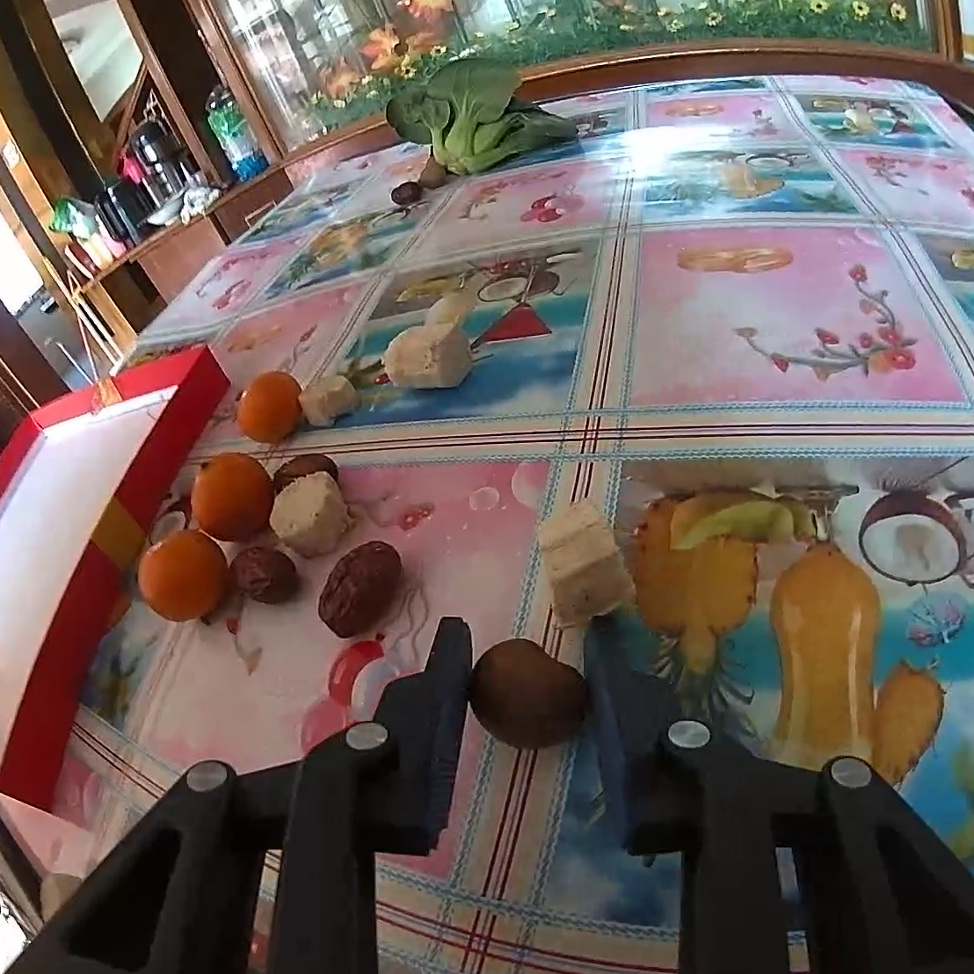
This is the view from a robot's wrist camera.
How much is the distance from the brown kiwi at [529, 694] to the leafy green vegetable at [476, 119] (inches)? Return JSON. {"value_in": 17.2}
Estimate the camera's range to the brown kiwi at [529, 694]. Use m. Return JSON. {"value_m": 0.106}
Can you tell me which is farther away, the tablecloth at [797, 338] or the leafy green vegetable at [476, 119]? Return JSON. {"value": "leafy green vegetable"}
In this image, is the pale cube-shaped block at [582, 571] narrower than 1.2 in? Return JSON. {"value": true}
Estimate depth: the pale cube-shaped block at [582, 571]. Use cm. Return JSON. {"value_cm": 11.6}
